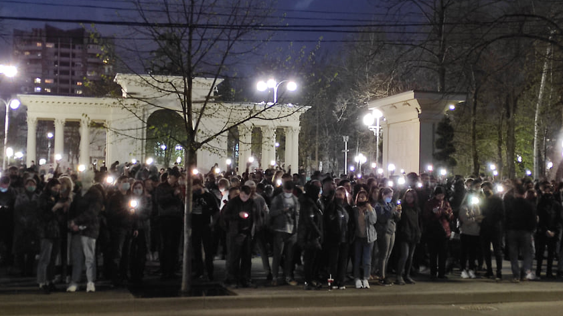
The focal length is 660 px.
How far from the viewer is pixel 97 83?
16118 mm

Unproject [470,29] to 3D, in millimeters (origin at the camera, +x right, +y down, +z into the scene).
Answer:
(5405, -3667, 18606)

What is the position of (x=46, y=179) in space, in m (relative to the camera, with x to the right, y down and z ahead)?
(-7.37, 0.67, 20.79)

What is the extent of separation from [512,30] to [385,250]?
1484cm

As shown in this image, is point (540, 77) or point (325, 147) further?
point (325, 147)

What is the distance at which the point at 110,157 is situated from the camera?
43930 mm

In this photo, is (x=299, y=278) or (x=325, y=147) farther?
(x=325, y=147)

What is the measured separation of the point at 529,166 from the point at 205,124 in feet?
107

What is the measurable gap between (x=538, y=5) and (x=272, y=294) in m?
25.4

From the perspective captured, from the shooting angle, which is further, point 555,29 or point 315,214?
point 555,29

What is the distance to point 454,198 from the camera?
48.1 feet

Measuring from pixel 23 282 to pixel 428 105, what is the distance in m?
16.1

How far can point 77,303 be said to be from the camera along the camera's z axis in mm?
10261

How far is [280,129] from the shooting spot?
172ft

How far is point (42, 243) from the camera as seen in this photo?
11.2 m

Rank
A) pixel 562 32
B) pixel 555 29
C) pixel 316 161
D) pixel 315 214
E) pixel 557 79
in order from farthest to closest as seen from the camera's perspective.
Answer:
pixel 316 161
pixel 557 79
pixel 555 29
pixel 562 32
pixel 315 214

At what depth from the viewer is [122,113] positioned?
41.0 metres

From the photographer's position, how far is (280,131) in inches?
2206

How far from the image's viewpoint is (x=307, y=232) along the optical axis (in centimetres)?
1189

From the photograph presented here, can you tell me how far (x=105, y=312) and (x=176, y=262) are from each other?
11.8 feet

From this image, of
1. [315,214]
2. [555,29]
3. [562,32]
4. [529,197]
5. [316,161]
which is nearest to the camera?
[315,214]

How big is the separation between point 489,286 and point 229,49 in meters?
6.74

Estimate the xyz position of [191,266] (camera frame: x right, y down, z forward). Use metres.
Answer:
(-1.91, 2.32, 14.01)
